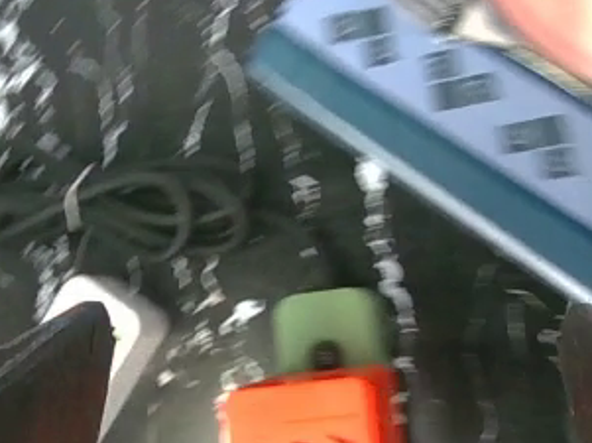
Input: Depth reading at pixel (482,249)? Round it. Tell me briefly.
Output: Estimated at 14 inches.
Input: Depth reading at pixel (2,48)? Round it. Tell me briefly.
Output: Estimated at 18 inches.
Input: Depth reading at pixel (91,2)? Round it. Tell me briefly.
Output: Estimated at 18 inches.
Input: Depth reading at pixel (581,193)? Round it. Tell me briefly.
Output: Estimated at 14 inches.
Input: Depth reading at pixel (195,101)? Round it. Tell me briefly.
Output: Estimated at 17 inches.
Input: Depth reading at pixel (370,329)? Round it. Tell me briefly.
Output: Estimated at 14 inches.
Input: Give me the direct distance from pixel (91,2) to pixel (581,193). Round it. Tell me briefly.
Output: ~11 inches
